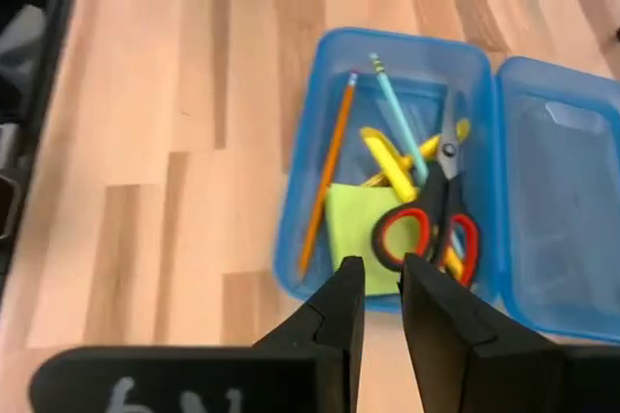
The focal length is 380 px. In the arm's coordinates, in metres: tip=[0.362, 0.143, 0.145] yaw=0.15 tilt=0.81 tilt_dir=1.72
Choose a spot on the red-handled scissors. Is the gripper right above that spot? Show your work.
Red-handled scissors: pixel (439, 212)
Going straight down, the gripper lands at: (362, 338)
Error right in the image ≈ 0.054 m
Error up in the image ≈ 0.080 m
Image right, in the arm's axes = (cos(yaw), sin(yaw)) = (cos(0.15), sin(0.15)) = (0.989, 0.149)
Image up, in the arm's axes = (-sin(yaw), cos(yaw)) = (-0.149, 0.989)
Move = error right · image right + error up · image up = 0.054 · (0.989, 0.149) + 0.080 · (-0.149, 0.989) = (0.041, 0.087) m
Goal = tip + move = (0.362, 0.143) + (0.041, 0.087) = (0.403, 0.230) m
Length of the move = √(0.041² + 0.087²) = 0.096 m
Lined up (within 0.02 m)? 0.096 ≥ 0.02, so no
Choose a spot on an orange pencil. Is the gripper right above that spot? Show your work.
Orange pencil: pixel (339, 132)
Going straight down, the gripper lands at: (362, 338)
Error right in the image ≈ -0.017 m
Error up in the image ≈ 0.154 m
Image right, in the arm's axes = (cos(yaw), sin(yaw)) = (cos(0.15), sin(0.15)) = (0.989, 0.149)
Image up, in the arm's axes = (-sin(yaw), cos(yaw)) = (-0.149, 0.989)
Move = error right · image right + error up · image up = -0.017 · (0.989, 0.149) + 0.154 · (-0.149, 0.989) = (-0.040, 0.150) m
Goal = tip + move = (0.362, 0.143) + (-0.040, 0.150) = (0.322, 0.293) m
Length of the move = √((-0.040)² + 0.150²) = 0.155 m
Lined up (within 0.02 m)? 0.155 ≥ 0.02, so no
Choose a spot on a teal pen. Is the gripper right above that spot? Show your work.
Teal pen: pixel (420, 168)
Going straight down, the gripper lands at: (362, 338)
Error right in the image ≈ 0.044 m
Error up in the image ≈ 0.117 m
Image right, in the arm's axes = (cos(yaw), sin(yaw)) = (cos(0.15), sin(0.15)) = (0.989, 0.149)
Image up, in the arm's axes = (-sin(yaw), cos(yaw)) = (-0.149, 0.989)
Move = error right · image right + error up · image up = 0.044 · (0.989, 0.149) + 0.117 · (-0.149, 0.989) = (0.026, 0.122) m
Goal = tip + move = (0.362, 0.143) + (0.026, 0.122) = (0.388, 0.265) m
Length of the move = √(0.026² + 0.122²) = 0.125 m
Lined up (within 0.02 m)? 0.125 ≥ 0.02, so no
